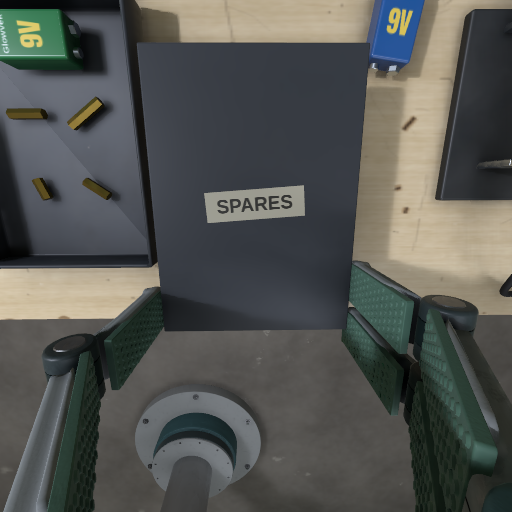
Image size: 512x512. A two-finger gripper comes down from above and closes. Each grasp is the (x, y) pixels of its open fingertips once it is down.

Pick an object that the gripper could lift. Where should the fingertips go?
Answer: [[29, 163], [60, 214]]

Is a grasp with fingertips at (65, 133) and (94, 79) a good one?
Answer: No

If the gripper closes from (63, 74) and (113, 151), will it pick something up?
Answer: No

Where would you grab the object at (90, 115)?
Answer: [[73, 95], [103, 133]]

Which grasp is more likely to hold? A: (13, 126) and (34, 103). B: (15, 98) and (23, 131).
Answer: B

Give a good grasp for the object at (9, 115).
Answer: [[25, 91], [34, 137]]

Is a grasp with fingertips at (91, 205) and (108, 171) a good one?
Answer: Yes

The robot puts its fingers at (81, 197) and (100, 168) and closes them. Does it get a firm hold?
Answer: Yes

